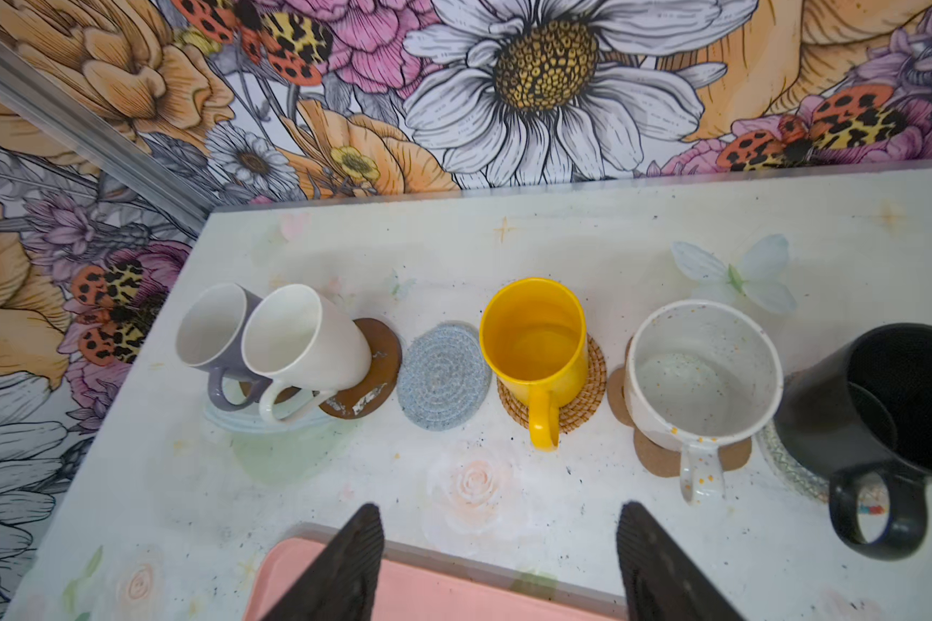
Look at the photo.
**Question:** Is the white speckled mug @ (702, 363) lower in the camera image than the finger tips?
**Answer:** No.

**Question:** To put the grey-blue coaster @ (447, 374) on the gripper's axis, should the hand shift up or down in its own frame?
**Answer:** The gripper should go down.

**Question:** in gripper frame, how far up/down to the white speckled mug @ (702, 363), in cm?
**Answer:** It's 8.8 centimetres down in the gripper's frame.

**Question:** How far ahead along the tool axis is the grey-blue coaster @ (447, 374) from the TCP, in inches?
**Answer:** Something like 10.0 inches.

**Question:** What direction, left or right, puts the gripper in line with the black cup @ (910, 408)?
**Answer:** From what I can see, right.

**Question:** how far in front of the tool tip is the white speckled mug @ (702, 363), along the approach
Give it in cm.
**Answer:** Estimated 19.9 centimetres.

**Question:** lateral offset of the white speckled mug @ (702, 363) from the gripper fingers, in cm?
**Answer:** Around 17.9 centimetres to the right.

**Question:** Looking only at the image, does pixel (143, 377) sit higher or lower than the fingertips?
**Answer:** Pixel (143, 377) is higher in the image.

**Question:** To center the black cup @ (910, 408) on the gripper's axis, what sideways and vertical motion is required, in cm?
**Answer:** You'd move 28.3 centimetres to the right and 7.5 centimetres down.

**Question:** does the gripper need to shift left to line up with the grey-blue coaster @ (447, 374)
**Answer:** yes

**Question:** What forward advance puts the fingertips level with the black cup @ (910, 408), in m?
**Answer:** The black cup @ (910, 408) is 0.130 metres ahead.

